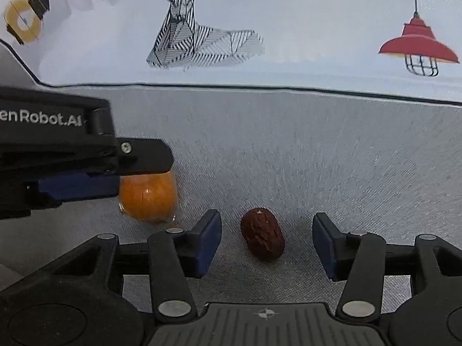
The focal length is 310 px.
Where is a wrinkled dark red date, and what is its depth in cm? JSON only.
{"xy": [259, 227], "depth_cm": 17.6}
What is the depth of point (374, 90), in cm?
25.0
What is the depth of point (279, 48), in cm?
29.2
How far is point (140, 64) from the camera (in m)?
0.307
